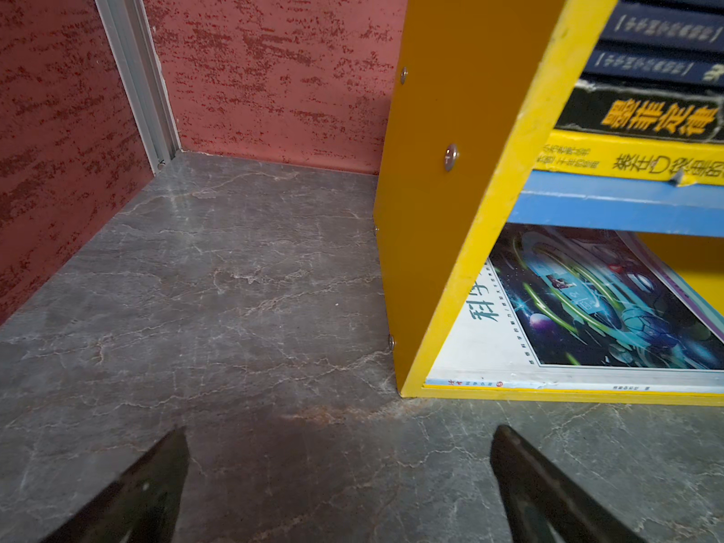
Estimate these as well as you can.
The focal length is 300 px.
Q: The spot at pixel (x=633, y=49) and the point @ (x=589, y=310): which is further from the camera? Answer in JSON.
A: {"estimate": "point @ (x=589, y=310)"}
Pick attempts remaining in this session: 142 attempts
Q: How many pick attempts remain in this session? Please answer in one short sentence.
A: There are 142 pick attempts remaining in this session.
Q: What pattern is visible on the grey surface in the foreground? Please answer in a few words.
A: Marble-like veining
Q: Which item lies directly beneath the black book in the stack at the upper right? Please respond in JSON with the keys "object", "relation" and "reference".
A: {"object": "yellow book", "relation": "under", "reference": "black book"}
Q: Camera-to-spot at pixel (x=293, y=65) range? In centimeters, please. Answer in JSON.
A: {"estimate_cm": 36.2}
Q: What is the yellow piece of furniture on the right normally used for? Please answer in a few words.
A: Storing books
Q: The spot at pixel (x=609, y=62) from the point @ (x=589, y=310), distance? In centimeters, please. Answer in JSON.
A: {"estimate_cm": 21.2}
